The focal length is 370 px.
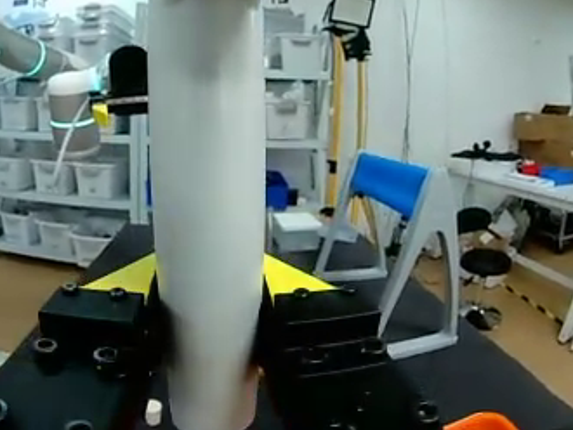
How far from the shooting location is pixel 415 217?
44.5 centimetres

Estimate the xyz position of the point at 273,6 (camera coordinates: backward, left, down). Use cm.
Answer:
(-244.1, 5.3, -155.7)

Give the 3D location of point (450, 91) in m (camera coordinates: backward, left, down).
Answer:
(-2.873, -1.486, -0.979)

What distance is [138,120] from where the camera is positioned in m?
2.004

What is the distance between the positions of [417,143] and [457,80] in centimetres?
70.0

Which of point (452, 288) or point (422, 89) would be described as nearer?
point (452, 288)

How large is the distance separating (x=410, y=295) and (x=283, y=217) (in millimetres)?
423

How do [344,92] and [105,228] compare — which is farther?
[344,92]

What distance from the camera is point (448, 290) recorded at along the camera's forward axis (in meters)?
0.486

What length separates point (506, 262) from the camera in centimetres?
178.4

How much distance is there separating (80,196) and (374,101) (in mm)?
2264

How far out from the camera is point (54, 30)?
1761 millimetres

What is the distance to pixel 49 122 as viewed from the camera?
6.458ft

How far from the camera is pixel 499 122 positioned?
9.975 ft

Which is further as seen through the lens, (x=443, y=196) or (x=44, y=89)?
(x=44, y=89)

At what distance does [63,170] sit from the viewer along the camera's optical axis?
203.4cm

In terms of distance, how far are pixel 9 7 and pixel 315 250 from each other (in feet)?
10.264
